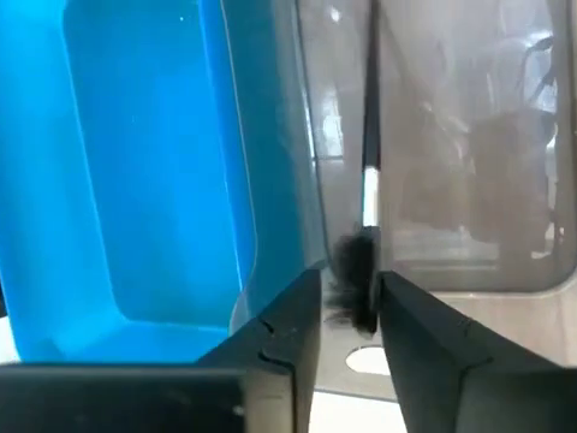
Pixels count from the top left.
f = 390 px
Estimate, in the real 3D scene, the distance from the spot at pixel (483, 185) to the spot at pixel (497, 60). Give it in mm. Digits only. 54
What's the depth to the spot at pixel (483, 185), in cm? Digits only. 17.2
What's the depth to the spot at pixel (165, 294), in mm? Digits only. 283
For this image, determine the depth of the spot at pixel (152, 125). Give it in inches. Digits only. 10.5
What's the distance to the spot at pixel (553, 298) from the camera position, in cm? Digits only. 16.6
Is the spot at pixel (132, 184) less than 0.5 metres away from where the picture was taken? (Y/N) Y.
